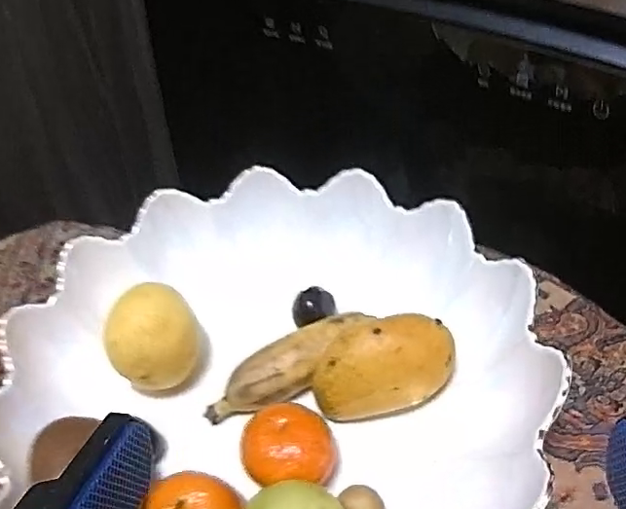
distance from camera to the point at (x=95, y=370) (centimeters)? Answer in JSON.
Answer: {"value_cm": 32.8}
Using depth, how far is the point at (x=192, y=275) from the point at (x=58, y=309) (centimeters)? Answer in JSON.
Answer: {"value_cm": 8.7}
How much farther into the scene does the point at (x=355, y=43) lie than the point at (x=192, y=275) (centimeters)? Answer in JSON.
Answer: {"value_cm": 6.3}
